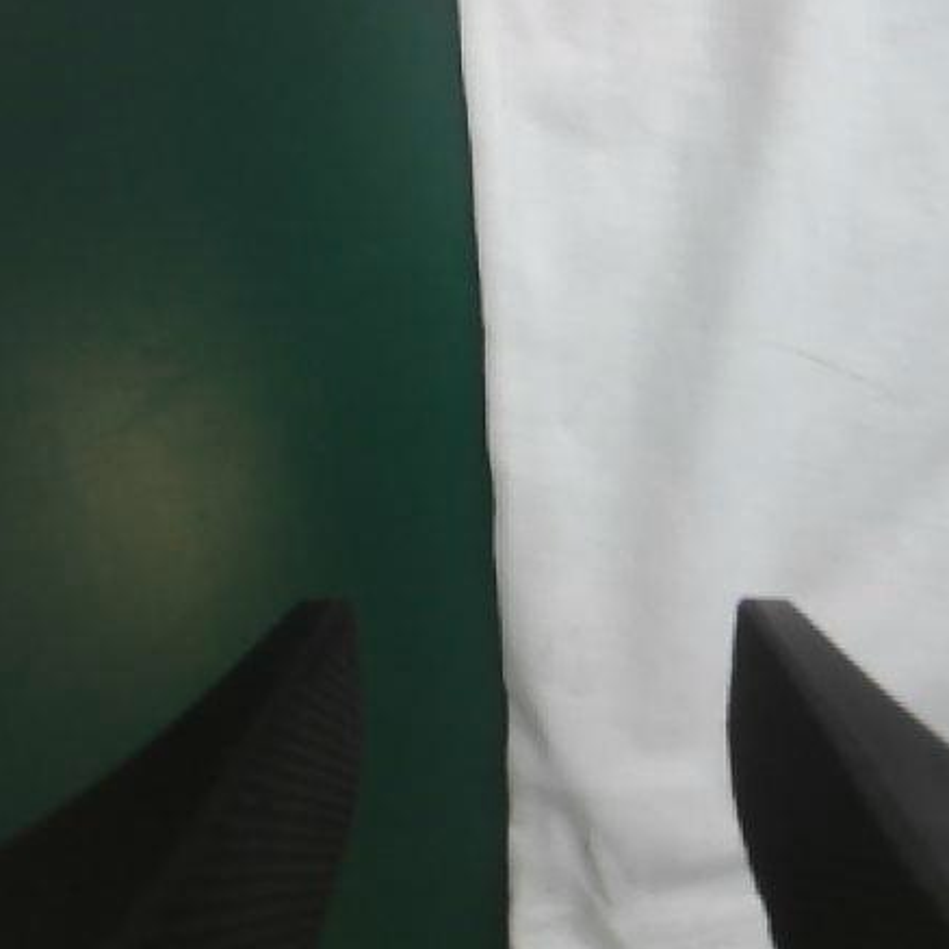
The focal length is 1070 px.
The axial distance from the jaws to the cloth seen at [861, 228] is 13 cm.
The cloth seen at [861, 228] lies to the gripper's right.
